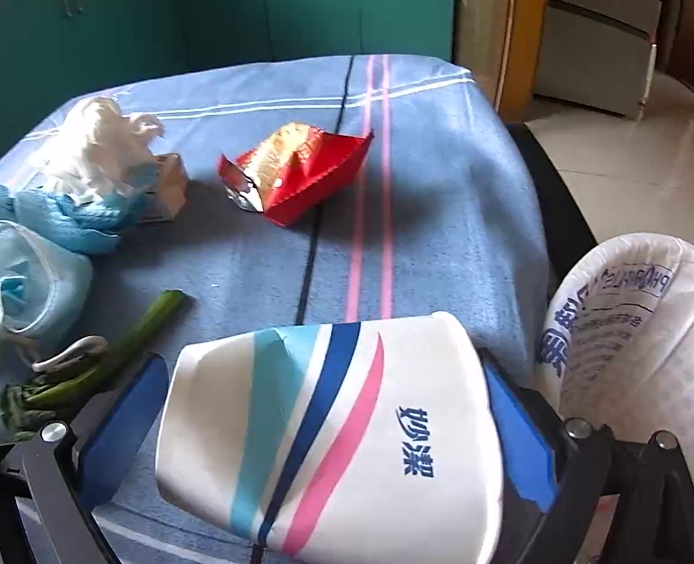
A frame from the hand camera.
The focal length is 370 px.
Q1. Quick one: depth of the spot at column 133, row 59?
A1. Roughly 100.1 cm

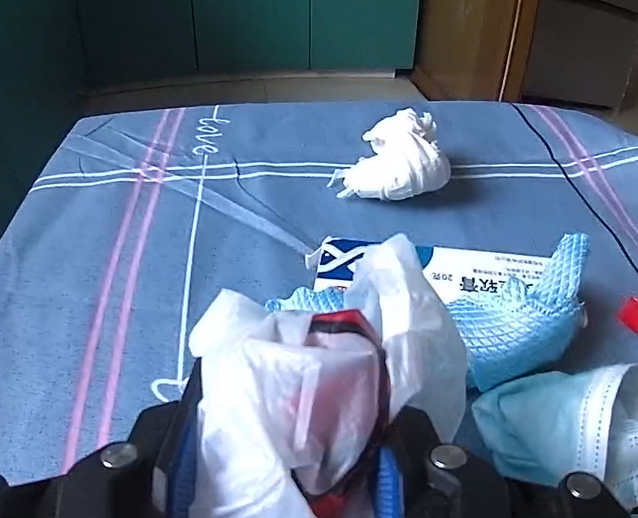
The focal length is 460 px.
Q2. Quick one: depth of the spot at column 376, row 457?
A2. Roughly 9.5 cm

